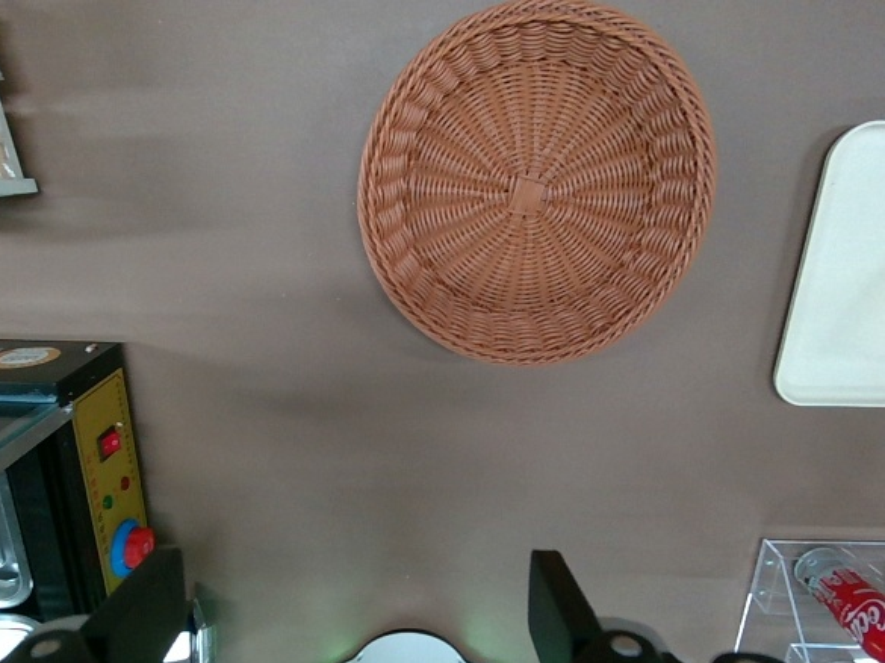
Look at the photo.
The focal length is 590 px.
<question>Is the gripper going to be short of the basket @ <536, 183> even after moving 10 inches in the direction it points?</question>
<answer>Yes</answer>
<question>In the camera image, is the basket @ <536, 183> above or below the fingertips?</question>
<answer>Above</answer>
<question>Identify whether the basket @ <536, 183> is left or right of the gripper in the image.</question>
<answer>right</answer>
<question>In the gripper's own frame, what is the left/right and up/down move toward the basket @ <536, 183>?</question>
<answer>5.2 inches to the right, 6.2 inches up</answer>
